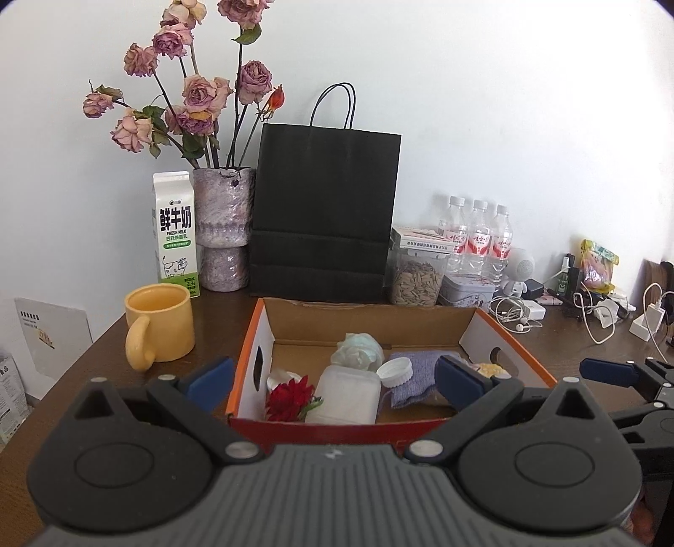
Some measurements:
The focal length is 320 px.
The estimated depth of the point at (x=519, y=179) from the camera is 64 cm.
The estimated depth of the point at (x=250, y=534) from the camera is 4 cm.
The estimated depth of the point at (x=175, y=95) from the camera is 54 cm.
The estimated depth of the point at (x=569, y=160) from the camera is 63 cm.
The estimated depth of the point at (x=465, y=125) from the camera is 60 cm.
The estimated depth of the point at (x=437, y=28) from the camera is 52 cm.
